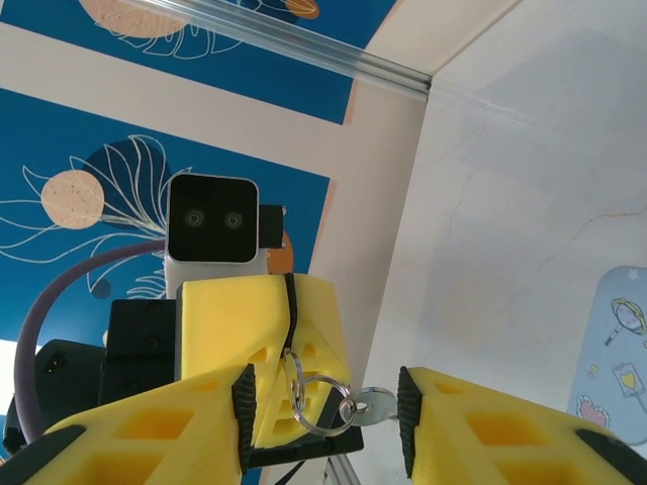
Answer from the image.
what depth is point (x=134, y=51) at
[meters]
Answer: ~0.705 meters.
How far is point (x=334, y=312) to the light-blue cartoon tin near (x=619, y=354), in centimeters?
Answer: ~16.5 centimeters.
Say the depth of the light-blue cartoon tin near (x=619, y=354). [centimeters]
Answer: ~19.5 centimeters.
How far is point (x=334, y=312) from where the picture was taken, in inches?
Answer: ~4.8 inches.
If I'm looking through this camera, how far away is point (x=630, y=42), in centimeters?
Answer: ~32.6 centimeters.
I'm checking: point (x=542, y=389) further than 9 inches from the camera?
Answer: Yes.
